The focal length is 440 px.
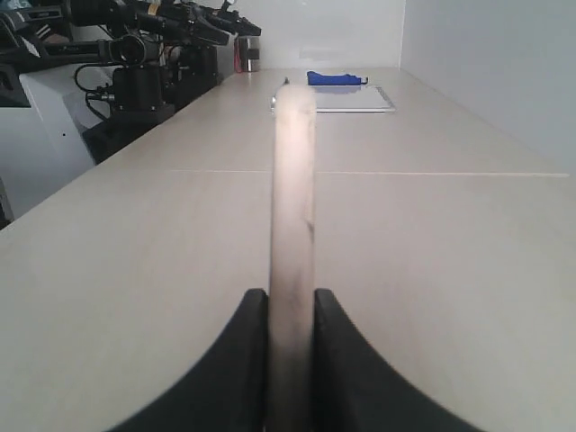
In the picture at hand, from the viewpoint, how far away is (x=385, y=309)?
1.158ft

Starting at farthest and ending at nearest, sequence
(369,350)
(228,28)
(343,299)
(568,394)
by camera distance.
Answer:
(228,28) → (343,299) → (568,394) → (369,350)

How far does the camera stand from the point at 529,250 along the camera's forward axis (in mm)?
435

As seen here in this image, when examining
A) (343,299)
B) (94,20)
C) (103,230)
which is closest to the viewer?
(343,299)

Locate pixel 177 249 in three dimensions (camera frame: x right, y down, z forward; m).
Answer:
(-0.110, 0.051, 0.448)

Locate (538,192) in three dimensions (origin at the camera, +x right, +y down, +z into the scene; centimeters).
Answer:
(31.9, -0.9, 56.7)

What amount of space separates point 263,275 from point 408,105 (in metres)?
0.82

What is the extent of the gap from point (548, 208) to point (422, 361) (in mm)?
325

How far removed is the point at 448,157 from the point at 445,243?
0.980ft

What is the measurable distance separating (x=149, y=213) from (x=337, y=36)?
154.2 cm

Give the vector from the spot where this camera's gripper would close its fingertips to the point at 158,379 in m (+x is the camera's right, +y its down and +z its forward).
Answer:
(-0.084, 0.083, 0.169)

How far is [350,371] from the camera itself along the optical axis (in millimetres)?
79

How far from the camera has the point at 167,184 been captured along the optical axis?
0.62 m

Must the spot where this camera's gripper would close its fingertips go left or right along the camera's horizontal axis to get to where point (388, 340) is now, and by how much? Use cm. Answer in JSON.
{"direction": "right", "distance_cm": 7.1}

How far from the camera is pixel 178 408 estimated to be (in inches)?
2.64

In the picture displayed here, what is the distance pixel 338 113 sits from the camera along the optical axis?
1021mm

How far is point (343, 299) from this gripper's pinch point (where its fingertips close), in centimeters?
25.5

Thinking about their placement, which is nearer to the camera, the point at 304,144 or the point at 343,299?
the point at 304,144

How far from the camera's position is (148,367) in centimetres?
30.0

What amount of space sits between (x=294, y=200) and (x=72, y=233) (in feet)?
1.49

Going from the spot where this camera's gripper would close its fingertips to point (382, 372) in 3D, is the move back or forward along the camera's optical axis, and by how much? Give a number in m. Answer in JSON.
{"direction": "back", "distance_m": 0.041}

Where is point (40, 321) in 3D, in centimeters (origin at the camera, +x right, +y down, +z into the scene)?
(-19.0, 9.5, 34.7)

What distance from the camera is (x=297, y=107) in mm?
101

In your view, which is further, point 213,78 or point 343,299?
point 213,78

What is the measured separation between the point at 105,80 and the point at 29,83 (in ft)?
0.74

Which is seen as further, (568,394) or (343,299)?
(343,299)

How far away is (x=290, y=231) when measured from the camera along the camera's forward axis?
98mm
